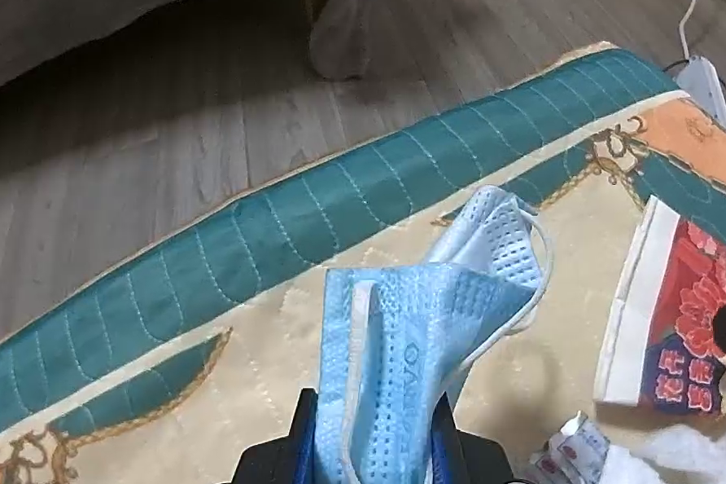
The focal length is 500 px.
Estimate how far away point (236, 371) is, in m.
0.200
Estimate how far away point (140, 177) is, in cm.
57.3
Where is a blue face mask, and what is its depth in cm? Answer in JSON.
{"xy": [404, 334], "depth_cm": 10.3}
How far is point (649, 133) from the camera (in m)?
0.242
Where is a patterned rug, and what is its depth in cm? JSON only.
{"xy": [128, 401], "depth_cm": 19.2}
